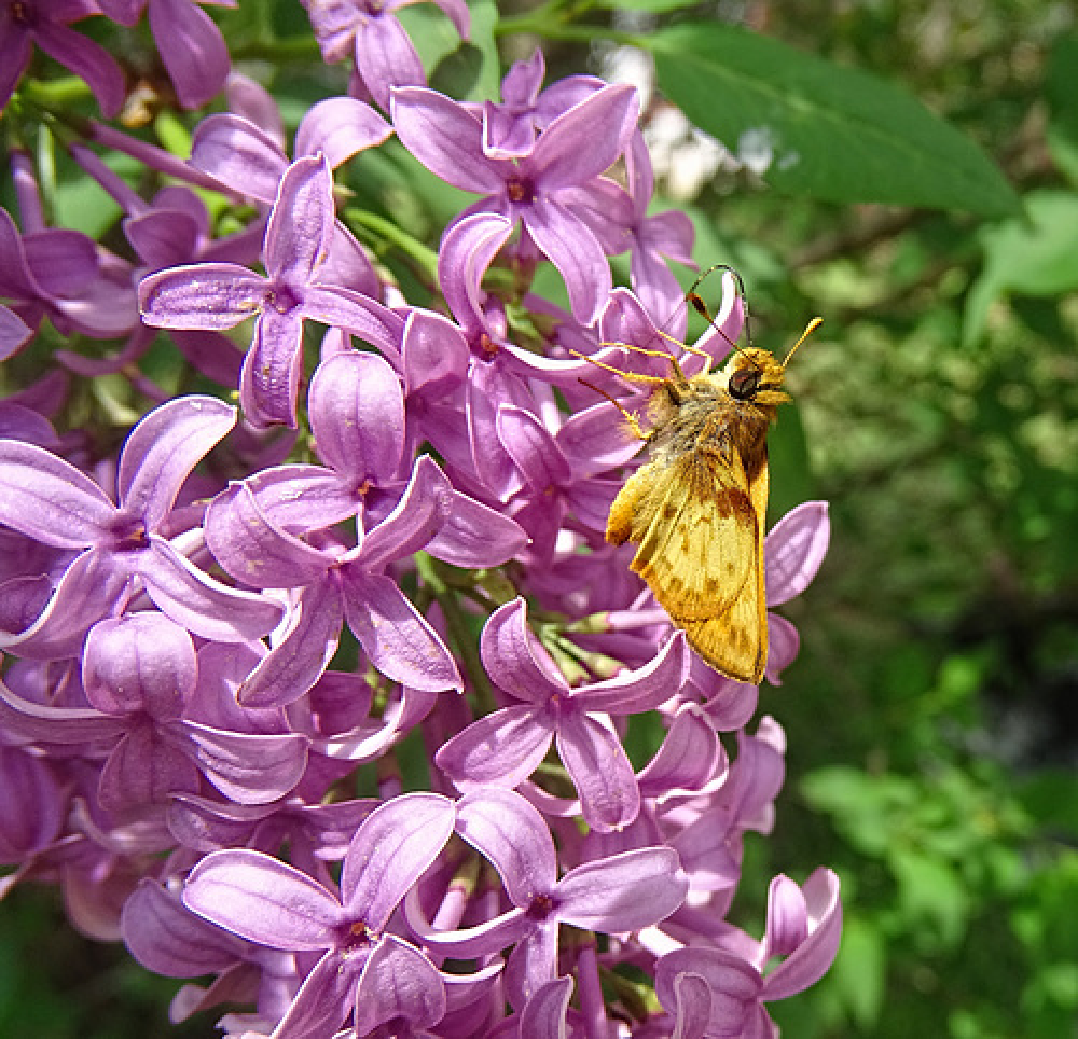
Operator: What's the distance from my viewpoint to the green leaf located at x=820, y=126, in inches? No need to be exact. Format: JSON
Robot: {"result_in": 5}
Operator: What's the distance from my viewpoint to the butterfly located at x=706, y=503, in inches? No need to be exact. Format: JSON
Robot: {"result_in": 5}
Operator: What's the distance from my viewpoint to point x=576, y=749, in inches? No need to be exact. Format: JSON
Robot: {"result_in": 4}
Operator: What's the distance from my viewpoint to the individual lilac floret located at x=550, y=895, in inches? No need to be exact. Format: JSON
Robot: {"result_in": 4}
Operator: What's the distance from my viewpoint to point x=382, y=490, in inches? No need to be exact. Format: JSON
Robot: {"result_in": 4}
